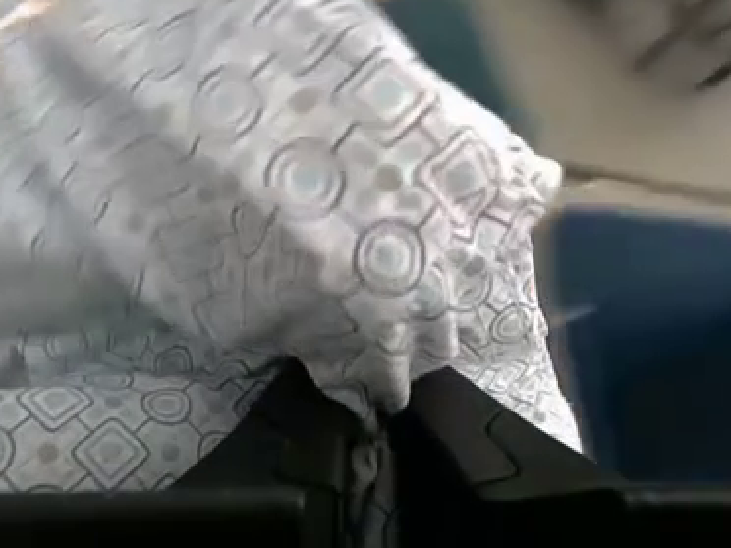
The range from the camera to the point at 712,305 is 45 cm.
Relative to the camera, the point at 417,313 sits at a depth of 8 cm.
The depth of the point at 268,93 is 9 cm.
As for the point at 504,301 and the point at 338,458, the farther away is the point at 504,301.
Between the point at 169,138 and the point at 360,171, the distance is 3 cm.
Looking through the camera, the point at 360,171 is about 8 cm away.
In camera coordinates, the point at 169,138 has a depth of 9 cm.
